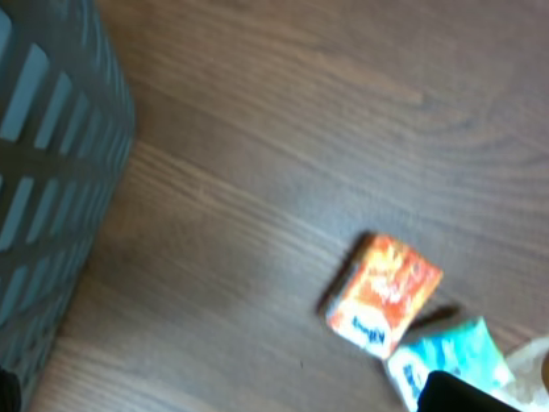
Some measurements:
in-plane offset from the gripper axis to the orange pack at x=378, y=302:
4.5in right / 3.9in down
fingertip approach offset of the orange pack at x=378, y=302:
7.0in
